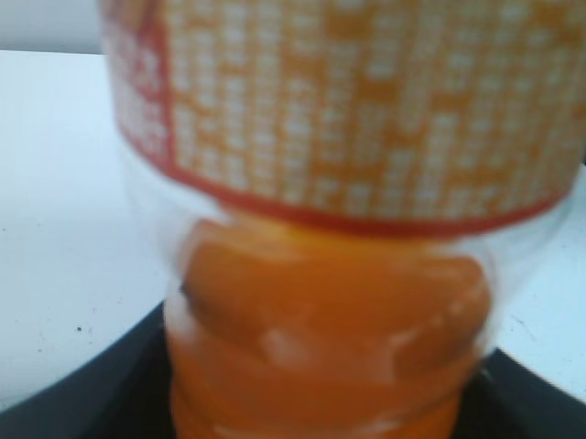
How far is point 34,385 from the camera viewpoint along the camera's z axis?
16.5cm
